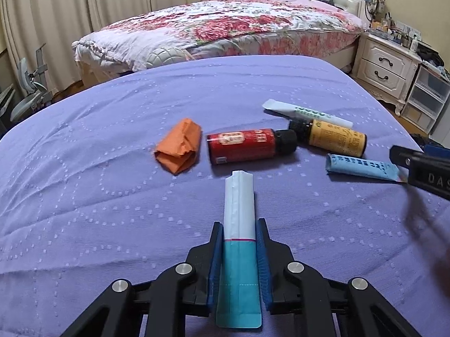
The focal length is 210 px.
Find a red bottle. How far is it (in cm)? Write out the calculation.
Position in the image: (265, 143)
Edge pixels: (208, 150), (296, 138)
Size in the image = √((296 - 208)² + (150 - 138)²) = 89 px
Physical size ≈ 6.9 cm
Distance = focal length · physical size / size in the image = 210 · 6.9 / 89 = 16.3 cm
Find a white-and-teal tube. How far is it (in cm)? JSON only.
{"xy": [290, 110], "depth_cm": 20.1}
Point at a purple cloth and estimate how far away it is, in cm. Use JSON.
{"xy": [72, 208], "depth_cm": 13.8}
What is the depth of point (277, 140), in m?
0.159
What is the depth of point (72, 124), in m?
0.220
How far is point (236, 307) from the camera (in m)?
0.092
